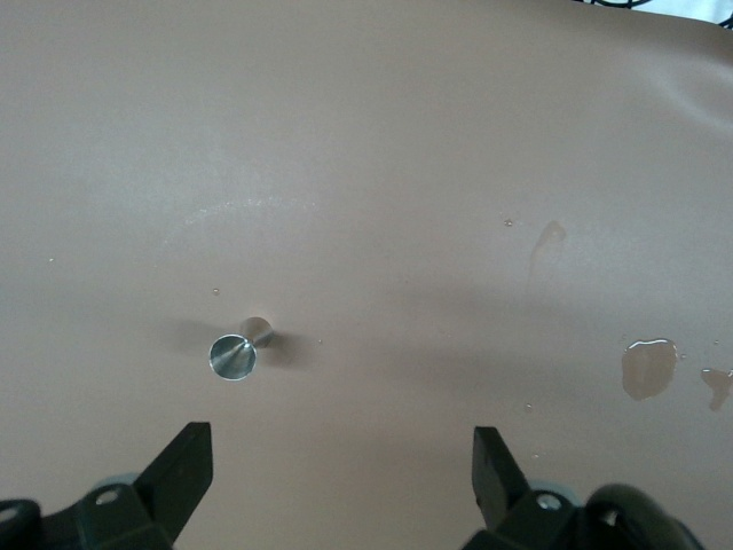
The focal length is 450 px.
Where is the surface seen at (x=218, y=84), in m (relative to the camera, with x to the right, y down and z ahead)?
(-0.185, -0.238, 0.537)

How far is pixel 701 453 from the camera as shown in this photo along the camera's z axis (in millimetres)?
611

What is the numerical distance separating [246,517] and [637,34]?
0.803 m

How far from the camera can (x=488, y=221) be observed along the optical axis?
1.861 feet

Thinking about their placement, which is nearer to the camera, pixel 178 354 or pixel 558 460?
pixel 178 354

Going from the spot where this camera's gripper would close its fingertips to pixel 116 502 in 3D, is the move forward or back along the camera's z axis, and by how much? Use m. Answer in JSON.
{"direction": "back", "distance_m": 0.062}

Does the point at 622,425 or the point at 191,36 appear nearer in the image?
the point at 191,36

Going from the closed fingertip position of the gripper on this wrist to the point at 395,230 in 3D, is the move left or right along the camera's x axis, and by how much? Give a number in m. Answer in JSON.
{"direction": "right", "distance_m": 0.043}

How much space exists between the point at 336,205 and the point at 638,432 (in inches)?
20.15

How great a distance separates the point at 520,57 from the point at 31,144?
1.999 ft

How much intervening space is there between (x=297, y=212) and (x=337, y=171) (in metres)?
0.072

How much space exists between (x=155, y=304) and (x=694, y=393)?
0.728 meters

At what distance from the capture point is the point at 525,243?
57.2 centimetres

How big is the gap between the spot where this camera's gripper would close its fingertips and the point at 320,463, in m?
0.462

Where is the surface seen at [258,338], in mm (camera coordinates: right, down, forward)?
(-141, 74, 560)

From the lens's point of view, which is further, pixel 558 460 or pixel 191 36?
pixel 558 460

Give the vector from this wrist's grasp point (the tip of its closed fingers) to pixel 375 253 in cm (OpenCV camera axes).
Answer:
(1.7, -9.5, 40.0)

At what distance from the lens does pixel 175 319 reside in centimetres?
56.0

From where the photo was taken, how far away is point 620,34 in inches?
21.82

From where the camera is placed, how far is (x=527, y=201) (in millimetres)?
567

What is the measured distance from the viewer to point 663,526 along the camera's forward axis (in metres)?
0.092

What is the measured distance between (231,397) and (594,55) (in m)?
0.635

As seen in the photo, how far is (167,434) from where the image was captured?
0.574 m

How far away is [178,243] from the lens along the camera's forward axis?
0.552 meters

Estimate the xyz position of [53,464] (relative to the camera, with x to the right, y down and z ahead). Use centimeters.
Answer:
(-41.0, 23.9, 57.0)
